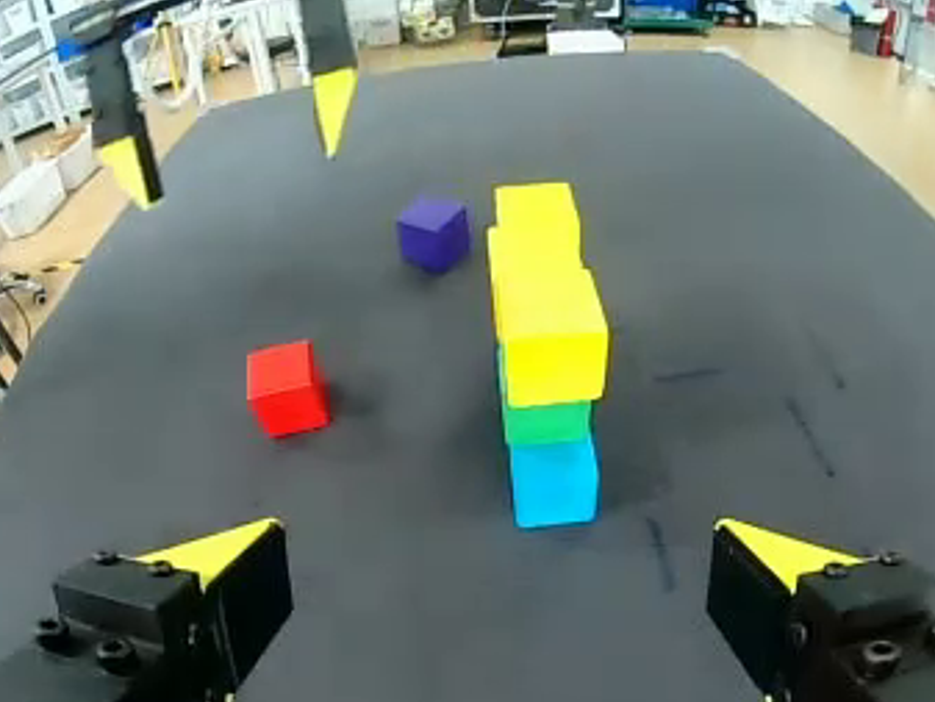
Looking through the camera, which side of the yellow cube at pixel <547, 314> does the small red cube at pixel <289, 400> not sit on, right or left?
Right

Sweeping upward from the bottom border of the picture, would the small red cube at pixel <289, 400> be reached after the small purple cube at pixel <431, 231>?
No

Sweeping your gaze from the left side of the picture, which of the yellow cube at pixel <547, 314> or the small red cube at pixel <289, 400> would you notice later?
The yellow cube

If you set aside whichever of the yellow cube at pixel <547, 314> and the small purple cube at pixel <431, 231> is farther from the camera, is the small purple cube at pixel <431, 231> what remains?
No

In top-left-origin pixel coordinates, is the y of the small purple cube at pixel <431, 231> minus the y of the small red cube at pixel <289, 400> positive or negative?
Negative

